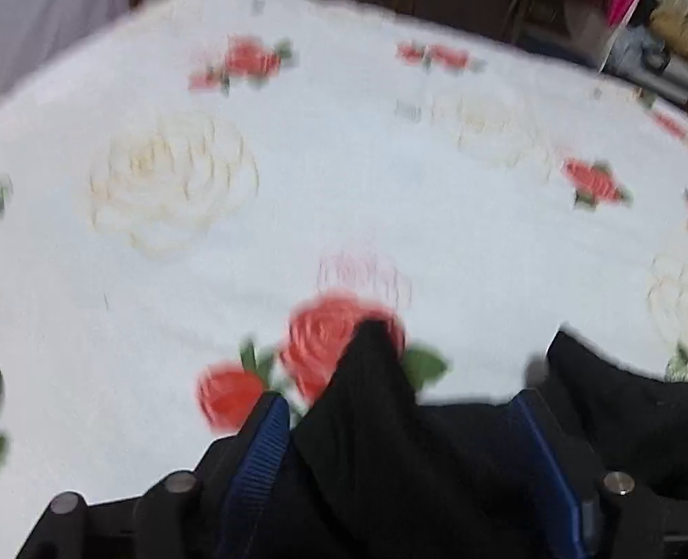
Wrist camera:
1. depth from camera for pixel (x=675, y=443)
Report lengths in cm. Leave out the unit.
20.9
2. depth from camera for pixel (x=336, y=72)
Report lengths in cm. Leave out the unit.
56.0
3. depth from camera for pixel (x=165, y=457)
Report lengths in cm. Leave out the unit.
24.2
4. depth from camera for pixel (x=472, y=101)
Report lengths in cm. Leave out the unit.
55.7
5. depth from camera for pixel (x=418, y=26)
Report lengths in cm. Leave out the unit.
73.9
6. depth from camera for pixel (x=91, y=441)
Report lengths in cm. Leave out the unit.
23.8
